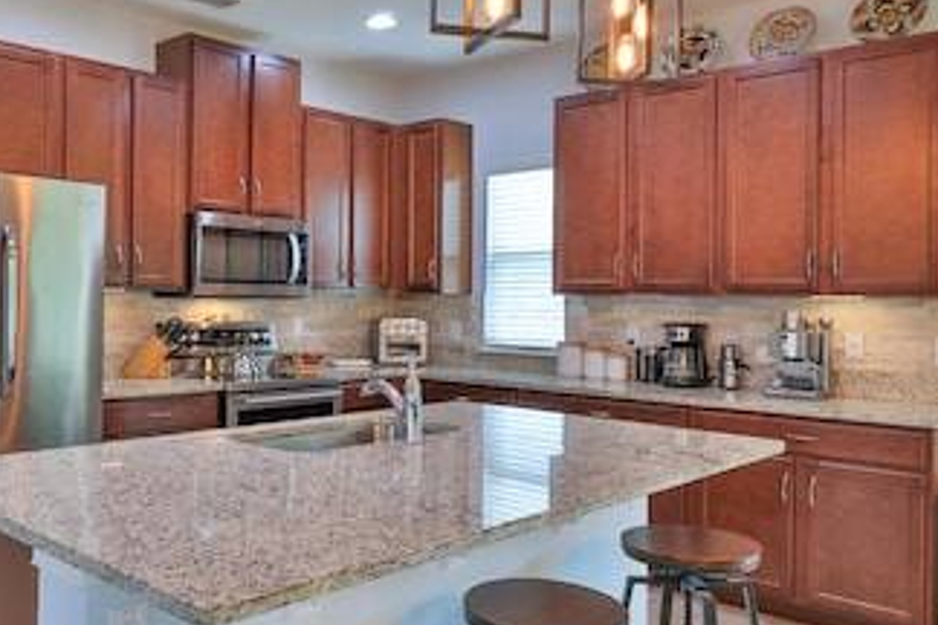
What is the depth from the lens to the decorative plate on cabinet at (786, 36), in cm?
417.2
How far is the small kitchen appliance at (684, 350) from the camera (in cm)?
441.0
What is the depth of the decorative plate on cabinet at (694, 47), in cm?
445.3
